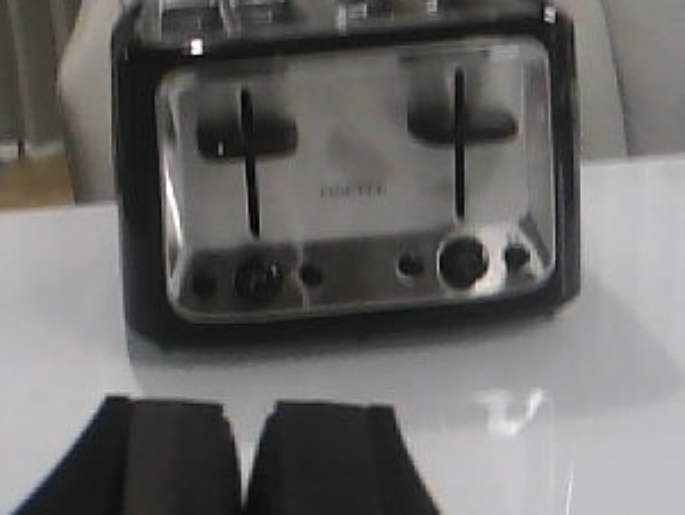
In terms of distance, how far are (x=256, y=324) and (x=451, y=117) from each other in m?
0.15

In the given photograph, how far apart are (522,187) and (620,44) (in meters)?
0.81

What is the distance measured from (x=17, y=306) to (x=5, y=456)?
0.635ft

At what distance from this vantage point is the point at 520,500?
475mm

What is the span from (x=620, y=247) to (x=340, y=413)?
2.193ft

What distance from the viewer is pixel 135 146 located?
1.916 feet

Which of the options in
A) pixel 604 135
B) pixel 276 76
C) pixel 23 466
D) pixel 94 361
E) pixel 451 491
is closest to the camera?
pixel 451 491

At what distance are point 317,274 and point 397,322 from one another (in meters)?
0.05

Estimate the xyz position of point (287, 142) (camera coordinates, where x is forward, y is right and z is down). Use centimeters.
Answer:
(58.2, -2.9, -6.0)

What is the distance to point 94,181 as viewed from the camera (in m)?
1.31

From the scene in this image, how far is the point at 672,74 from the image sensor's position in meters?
1.39

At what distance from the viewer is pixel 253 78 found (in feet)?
1.89

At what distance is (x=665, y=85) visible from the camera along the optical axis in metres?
1.39

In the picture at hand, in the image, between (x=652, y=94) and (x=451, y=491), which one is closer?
(x=451, y=491)

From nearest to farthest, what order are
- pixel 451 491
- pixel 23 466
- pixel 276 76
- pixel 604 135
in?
pixel 451 491 → pixel 23 466 → pixel 276 76 → pixel 604 135

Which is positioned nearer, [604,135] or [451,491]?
[451,491]

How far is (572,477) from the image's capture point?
491mm

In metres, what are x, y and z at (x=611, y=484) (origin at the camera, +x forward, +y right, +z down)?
(0.487, 0.113, 0.095)

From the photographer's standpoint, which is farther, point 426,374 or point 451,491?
point 426,374

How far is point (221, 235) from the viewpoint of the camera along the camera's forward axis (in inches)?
23.51

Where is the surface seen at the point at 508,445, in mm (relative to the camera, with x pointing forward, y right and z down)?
(518, 75, 85)

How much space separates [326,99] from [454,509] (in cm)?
22.5

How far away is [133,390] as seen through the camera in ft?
1.92
